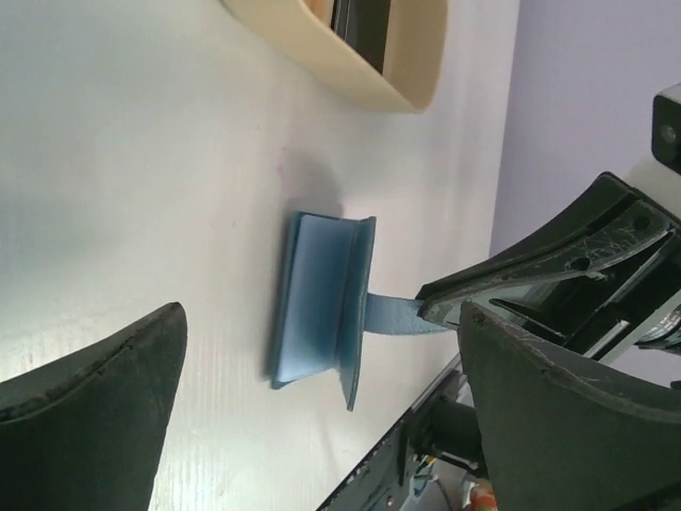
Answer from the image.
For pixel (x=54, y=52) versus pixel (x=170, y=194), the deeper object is pixel (x=170, y=194).
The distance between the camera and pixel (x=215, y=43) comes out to 19.6 centimeters.
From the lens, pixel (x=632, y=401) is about 7.2 centimeters away.
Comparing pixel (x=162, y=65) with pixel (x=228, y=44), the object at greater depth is pixel (x=228, y=44).
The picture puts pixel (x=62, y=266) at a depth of 15.2 centimeters.
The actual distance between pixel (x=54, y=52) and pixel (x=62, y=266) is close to 6.9 centimeters.
